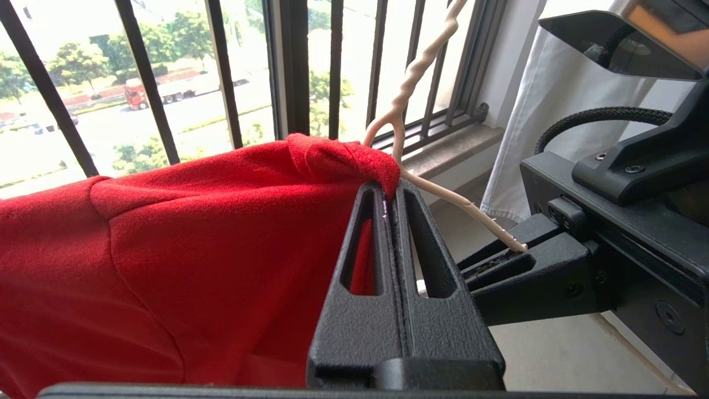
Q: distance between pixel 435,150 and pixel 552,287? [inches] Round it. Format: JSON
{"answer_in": 48}
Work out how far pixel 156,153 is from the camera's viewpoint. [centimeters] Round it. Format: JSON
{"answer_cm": 70}
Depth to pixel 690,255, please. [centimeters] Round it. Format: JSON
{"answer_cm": 11}
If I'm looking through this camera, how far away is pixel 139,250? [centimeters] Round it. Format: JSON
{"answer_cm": 14}
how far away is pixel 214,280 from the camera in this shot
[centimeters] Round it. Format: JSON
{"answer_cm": 14}
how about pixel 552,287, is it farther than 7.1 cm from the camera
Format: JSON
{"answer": true}
